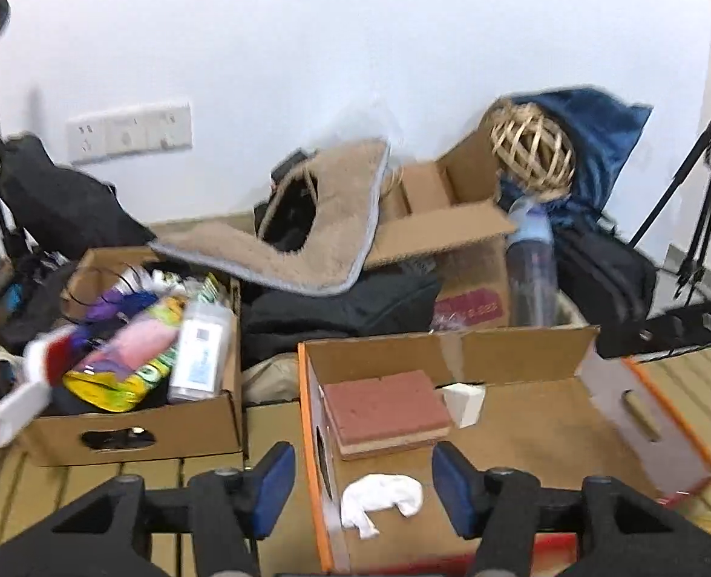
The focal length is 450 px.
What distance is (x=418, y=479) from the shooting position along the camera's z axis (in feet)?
1.152

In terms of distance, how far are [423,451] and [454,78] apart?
2.531ft

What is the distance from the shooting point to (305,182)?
68.5 cm

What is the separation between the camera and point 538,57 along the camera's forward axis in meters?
0.865

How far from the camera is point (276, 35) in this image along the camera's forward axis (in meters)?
0.750

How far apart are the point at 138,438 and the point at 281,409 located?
0.142m

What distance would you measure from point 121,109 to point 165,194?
201 mm

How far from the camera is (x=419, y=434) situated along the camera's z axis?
0.370m

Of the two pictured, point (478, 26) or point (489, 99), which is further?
point (489, 99)

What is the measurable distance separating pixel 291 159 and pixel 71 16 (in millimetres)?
545

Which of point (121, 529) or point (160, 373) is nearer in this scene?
point (121, 529)

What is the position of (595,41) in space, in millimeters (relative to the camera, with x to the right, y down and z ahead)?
(568, -620, 864)

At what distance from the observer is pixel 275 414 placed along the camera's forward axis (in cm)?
41.8

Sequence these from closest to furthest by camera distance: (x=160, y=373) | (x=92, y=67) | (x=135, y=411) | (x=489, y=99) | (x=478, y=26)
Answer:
(x=135, y=411), (x=160, y=373), (x=92, y=67), (x=478, y=26), (x=489, y=99)

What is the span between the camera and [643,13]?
32.98 inches

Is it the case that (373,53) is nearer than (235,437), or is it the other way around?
(235,437)

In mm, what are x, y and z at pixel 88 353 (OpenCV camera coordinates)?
(-257, 56, 376)

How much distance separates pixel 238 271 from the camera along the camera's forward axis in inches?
19.76

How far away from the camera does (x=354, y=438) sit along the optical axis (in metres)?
0.354

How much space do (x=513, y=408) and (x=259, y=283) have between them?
0.303 metres

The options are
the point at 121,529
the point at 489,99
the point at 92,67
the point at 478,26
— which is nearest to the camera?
the point at 121,529

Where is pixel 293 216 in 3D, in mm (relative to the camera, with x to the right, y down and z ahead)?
(-99, -117, 723)

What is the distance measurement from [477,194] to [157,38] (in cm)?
64.5
